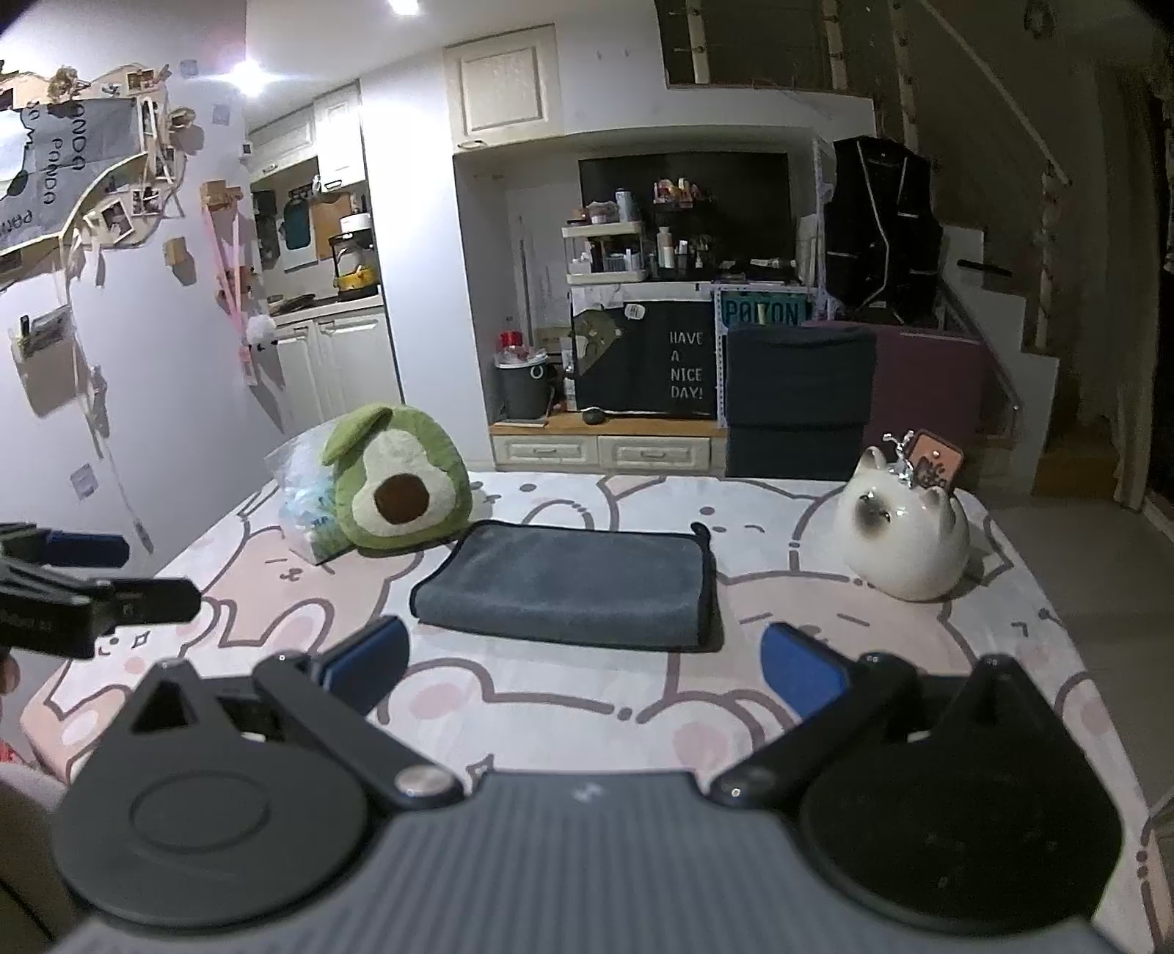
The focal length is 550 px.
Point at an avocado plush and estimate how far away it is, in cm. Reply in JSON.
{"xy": [401, 478], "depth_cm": 65.2}
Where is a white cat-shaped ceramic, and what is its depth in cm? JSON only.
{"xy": [907, 538], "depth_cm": 47.7}
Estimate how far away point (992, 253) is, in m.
1.57
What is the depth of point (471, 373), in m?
2.37
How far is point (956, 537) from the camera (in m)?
0.46
